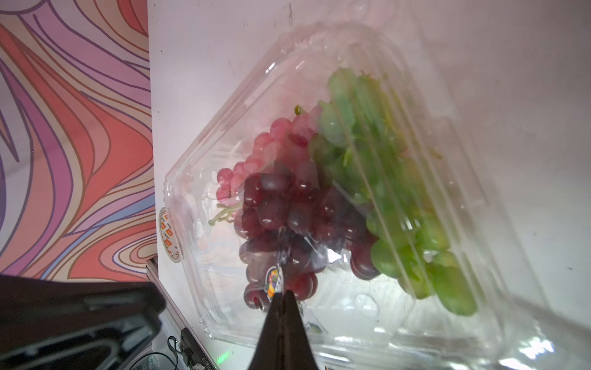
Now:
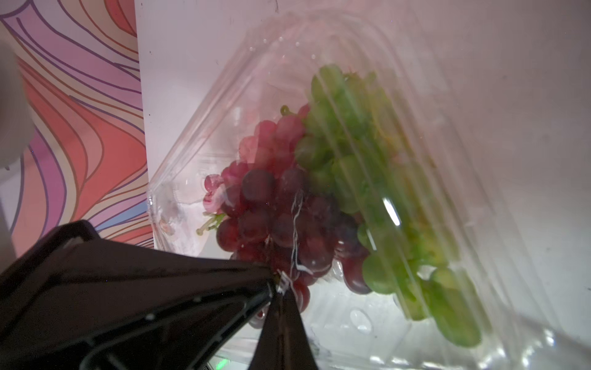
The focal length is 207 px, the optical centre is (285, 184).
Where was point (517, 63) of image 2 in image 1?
[510, 68]
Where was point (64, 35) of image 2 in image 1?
[78, 33]
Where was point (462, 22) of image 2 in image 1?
[462, 31]
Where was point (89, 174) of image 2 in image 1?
[95, 168]
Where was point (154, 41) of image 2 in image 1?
[167, 41]
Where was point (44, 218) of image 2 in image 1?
[50, 211]
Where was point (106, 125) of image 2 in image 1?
[114, 120]
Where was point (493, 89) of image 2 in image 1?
[489, 92]
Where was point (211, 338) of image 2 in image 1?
moved
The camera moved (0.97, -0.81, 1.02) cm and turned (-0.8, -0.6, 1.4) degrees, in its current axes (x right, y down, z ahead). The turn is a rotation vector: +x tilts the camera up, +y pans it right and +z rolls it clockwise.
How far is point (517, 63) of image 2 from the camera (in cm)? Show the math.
Match in image 1: (510, 68)
Lens distortion: small, but non-square pixels can throw off triangulation
Depth by eye ≈ 9.0 cm
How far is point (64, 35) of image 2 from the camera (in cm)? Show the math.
Match in image 1: (78, 33)
Lens distortion: small, but non-square pixels can throw off triangulation
Depth by eye ≈ 32.9 cm
